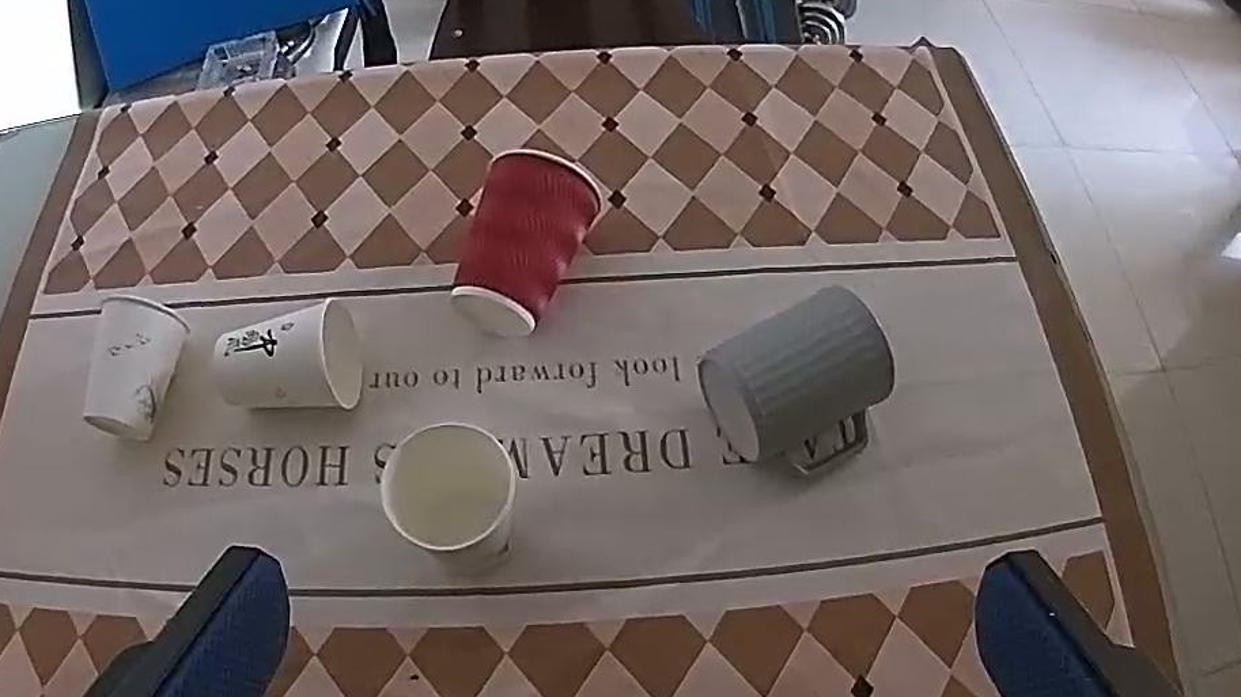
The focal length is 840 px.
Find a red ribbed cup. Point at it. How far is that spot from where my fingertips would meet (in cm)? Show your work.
Where the fingertips would meet: at (635, 550), depth ≈ 12.9 cm
Red ribbed cup: at (522, 241), depth ≈ 55.9 cm
Ahead = object depth - fingertip depth = 55.9 - 12.9 = 43.0 cm
Right of the fingertips ≈ -7.2 cm
Down from the fingertips ≈ -8.9 cm
Distance = sqrt(ahead^2 + right^2 + down^2) = sqrt(43.0^2 + (-7.2)^2 + (-8.9)^2) = 44.5 cm
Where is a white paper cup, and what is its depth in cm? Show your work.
Location: (450, 492)
Edge pixels: (379, 488), (517, 488)
Apparent span = 517 - 379 = 138 px
Physical span ≈ 7.8 cm
Distance from the camera = focal length * physical span / apparent span = 840 * 7.8 / 138 = 47.5 cm
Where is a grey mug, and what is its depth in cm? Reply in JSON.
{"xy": [797, 387], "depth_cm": 49.5}
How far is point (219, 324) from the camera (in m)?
0.60
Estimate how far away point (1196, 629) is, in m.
1.13
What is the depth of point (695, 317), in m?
0.61
